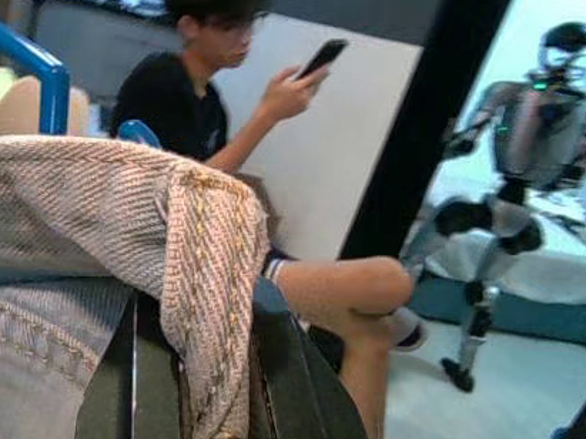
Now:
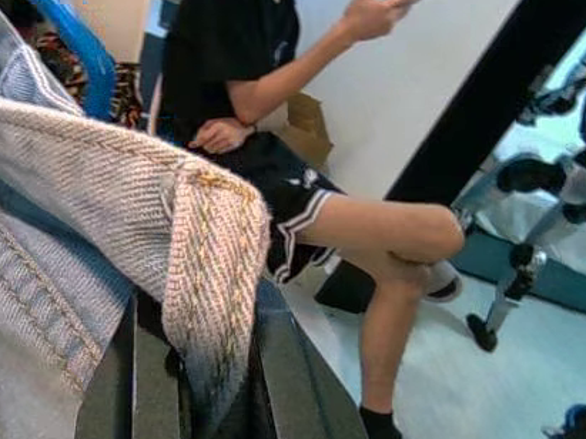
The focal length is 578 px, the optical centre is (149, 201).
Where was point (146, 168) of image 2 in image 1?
moved
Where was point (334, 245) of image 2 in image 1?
[297, 311]
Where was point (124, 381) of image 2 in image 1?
on the gripper
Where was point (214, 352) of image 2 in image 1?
moved
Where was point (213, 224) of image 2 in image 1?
moved
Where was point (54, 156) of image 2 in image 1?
moved
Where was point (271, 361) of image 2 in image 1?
on the gripper
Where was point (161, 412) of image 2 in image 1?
on the gripper
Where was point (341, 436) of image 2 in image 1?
on the gripper
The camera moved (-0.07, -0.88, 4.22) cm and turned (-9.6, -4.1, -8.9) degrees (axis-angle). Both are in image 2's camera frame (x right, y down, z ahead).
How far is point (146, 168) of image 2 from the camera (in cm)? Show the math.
Same point in image 1: it moved, so can't triangulate
Depth ≈ 7.9 cm
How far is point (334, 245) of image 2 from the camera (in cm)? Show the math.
Same point in image 1: (297, 311)
Lens distortion: small
With the camera's turn undone = (297, 311) rotated by (9.6, 4.1, 8.9) degrees = (327, 239)
Parallax in x = 327 − 334 = -7 px, too small to triangulate
Depth ≈ 107.4 cm
